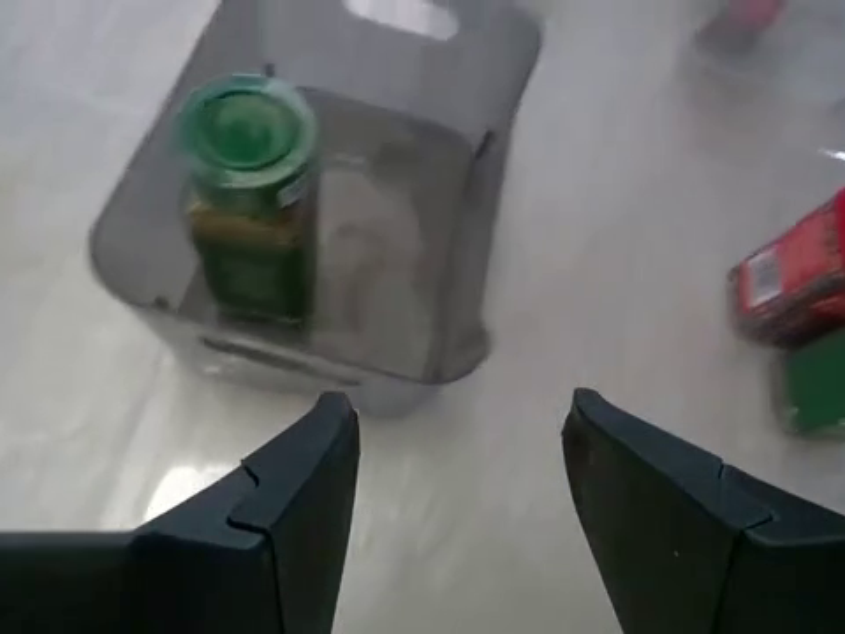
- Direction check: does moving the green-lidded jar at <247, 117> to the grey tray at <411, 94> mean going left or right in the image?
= right
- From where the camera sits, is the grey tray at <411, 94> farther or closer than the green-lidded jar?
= farther
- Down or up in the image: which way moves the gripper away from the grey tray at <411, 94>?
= down
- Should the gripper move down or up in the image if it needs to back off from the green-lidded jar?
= down
